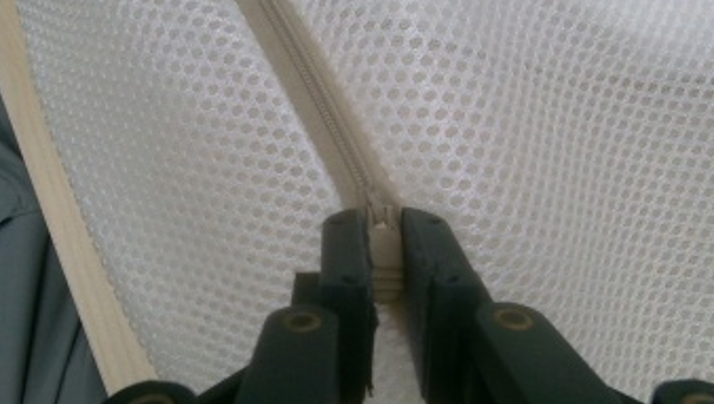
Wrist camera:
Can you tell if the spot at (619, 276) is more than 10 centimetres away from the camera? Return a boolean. true
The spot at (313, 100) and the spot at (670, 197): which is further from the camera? the spot at (670, 197)
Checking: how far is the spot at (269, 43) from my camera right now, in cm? 11.2 centimetres
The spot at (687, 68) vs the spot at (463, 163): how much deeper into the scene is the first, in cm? 2.1 centimetres
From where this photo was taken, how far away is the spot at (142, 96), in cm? 11.6 centimetres
